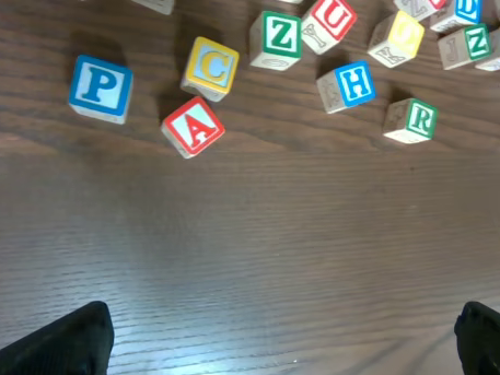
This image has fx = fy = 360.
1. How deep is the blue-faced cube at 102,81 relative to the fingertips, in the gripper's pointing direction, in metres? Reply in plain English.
The fingertips would come level with the blue-faced cube at 102,81 after a forward move of 0.145 metres.
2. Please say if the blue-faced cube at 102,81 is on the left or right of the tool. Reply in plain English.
Relative to the gripper, the blue-faced cube at 102,81 is on the left.
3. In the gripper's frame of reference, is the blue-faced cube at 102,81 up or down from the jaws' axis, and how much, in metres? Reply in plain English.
The TCP, moving up or down in the gripper's frame to center on the blue-faced cube at 102,81, needs to go 0.042 metres up.
